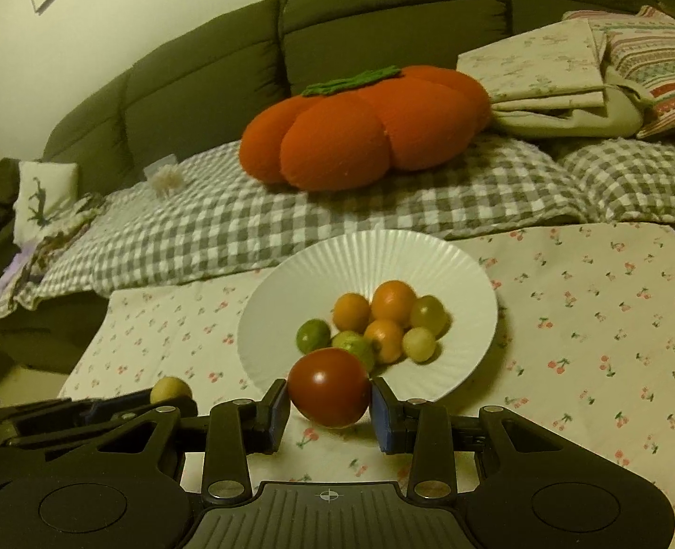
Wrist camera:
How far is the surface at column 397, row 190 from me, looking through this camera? Close to 41.4 centimeters.
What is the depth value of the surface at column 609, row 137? Around 39.5 centimeters.
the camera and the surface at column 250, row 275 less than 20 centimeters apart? Nope.
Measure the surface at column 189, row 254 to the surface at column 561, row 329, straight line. Best guess: 45.5 centimeters.
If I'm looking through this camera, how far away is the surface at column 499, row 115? The camera is 48.1 centimeters from the surface at column 499, row 115.
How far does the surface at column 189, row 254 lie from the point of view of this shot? Its depth is about 46.3 centimeters.
